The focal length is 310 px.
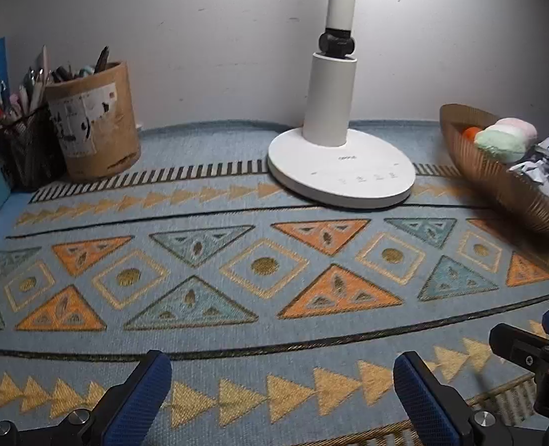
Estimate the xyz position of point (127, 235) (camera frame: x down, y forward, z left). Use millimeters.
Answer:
(8, 236, 123)

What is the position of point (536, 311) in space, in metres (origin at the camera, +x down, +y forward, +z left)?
(0.065, 0.184, -0.226)

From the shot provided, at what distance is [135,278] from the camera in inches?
7.95

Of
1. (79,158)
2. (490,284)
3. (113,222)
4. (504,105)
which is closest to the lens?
(490,284)

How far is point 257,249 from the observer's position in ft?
0.75

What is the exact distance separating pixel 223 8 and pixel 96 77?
159 mm

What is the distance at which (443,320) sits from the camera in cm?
18.1

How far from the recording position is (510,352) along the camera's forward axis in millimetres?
120

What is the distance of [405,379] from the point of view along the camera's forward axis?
0.09 metres

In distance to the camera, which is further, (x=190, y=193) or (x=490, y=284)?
(x=190, y=193)

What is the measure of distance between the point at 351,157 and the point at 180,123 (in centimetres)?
21.9

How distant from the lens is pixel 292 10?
29.8 cm

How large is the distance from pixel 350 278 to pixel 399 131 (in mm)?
287

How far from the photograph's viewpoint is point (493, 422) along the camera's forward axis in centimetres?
5.5

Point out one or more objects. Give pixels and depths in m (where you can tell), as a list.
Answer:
- tan cylindrical pen holder (93,126): 0.265 m
- orange tangerine (472,131)

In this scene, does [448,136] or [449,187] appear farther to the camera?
[449,187]

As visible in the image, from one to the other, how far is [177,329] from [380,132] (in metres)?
0.36

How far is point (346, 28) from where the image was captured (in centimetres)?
25.6
